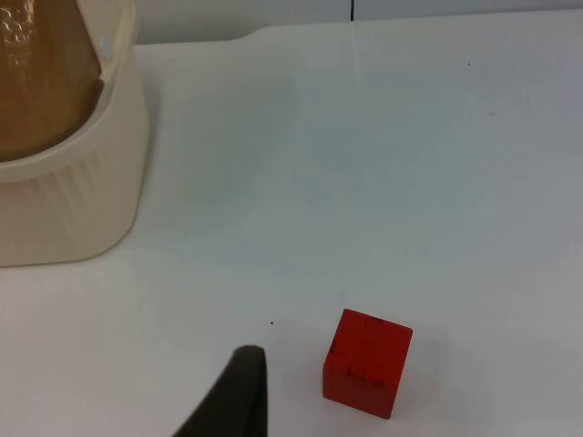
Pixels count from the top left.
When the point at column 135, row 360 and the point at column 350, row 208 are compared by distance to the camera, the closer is the point at column 135, row 360.
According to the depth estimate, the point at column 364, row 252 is 48.2 centimeters from the camera.
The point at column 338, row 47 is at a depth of 68.7 centimeters.
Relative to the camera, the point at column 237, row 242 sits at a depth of 49.7 centimeters.
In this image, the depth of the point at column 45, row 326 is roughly 45.3 centimeters.
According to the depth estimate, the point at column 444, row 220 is 50.0 centimeters from the camera.
